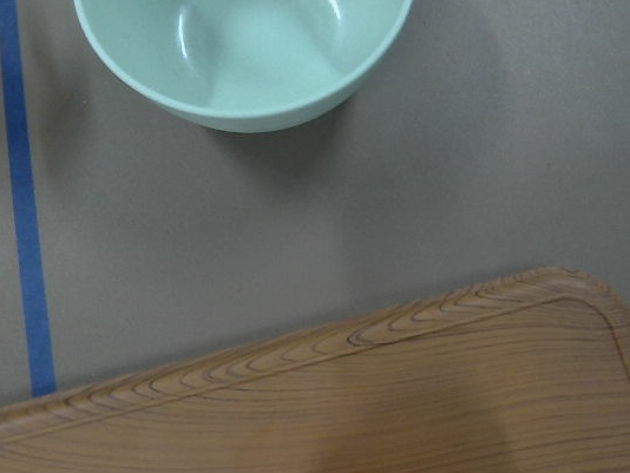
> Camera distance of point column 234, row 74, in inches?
10.2 inches
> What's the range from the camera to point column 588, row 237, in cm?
23.6 centimetres
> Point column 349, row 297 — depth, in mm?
235 millimetres
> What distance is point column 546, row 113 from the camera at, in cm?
25.2 centimetres
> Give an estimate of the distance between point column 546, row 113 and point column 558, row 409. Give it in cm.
13.1 centimetres
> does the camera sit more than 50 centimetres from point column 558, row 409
nope
